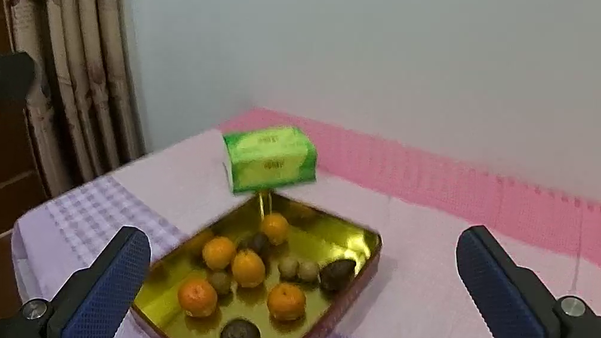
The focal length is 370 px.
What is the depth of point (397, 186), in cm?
56.5
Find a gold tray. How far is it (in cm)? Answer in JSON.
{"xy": [321, 235], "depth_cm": 44.7}
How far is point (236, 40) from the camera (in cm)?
85.2
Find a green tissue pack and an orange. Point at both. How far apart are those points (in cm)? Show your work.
Green tissue pack: pixel (271, 157), depth ≈ 54.1 cm
Orange: pixel (194, 295), depth ≈ 32.7 cm
Difference across the image ≈ 13.4 cm
Depth difference = 54.1 - 32.7 = 21.4 cm
Distance = √(difference across the image² + depth difference²) = √(13.4² + 21.4²) = 25.2 cm
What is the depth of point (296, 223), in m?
0.466
